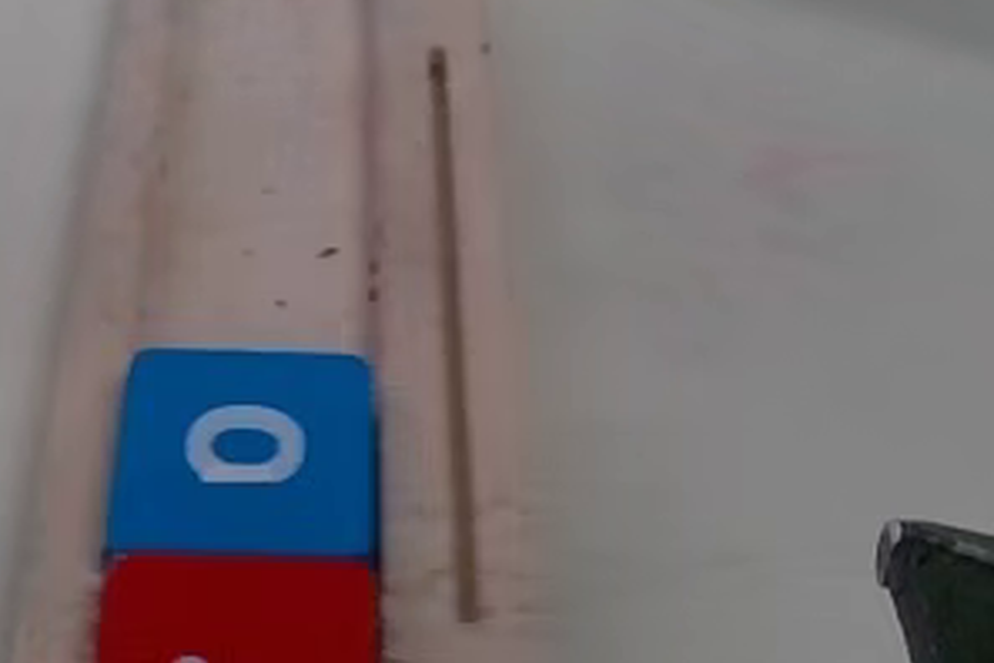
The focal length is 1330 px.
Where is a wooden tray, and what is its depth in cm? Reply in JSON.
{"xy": [289, 192], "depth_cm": 18.9}
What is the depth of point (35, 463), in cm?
15.8
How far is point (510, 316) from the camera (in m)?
0.18
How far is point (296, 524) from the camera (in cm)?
15.0
